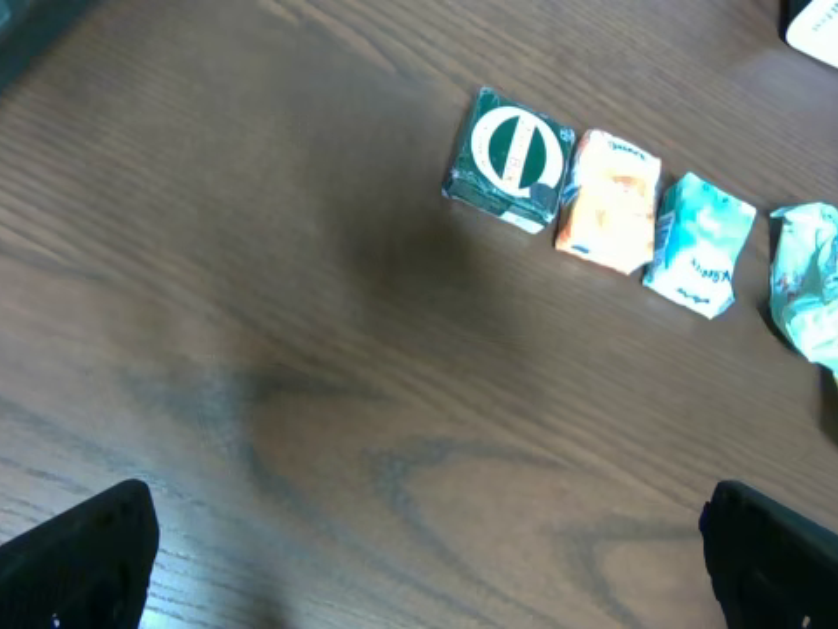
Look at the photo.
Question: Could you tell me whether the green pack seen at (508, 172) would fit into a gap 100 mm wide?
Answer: Yes.

